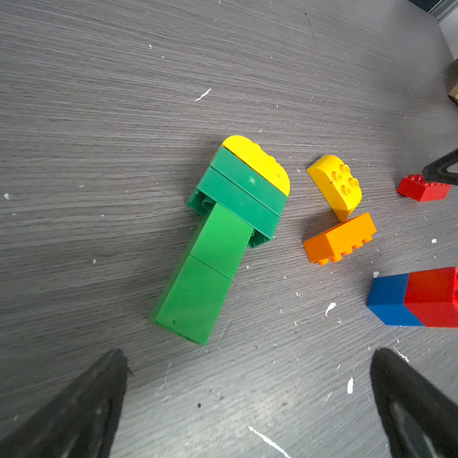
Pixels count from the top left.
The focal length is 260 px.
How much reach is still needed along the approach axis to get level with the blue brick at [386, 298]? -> roughly 119 millimeters
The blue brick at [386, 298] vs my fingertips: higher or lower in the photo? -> higher
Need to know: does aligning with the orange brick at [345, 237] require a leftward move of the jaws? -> nope
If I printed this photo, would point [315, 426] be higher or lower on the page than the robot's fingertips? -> lower
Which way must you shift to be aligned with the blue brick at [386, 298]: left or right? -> right
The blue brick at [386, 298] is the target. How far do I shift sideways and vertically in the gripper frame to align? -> right by 131 millimeters / down by 79 millimeters
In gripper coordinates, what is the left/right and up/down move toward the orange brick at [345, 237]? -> right by 86 millimeters / down by 22 millimeters
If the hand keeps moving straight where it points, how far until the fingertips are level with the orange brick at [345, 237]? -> roughly 125 millimeters
